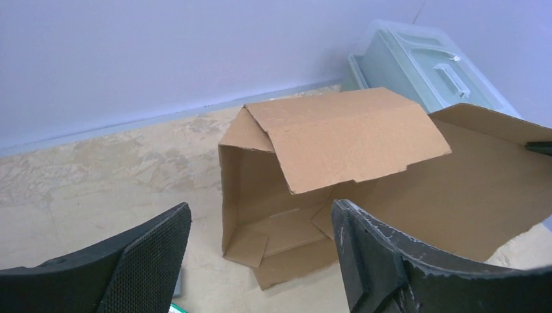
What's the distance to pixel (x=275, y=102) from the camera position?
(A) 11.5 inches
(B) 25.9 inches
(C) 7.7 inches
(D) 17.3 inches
A
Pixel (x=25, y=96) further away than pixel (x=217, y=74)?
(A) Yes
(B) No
B
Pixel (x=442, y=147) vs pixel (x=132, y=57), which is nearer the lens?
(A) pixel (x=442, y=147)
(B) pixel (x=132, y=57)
A
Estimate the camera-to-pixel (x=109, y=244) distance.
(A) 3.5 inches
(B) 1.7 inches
A
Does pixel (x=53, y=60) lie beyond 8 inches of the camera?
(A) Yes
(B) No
A
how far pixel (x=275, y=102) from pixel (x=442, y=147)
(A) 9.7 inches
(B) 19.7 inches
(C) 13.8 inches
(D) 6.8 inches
D
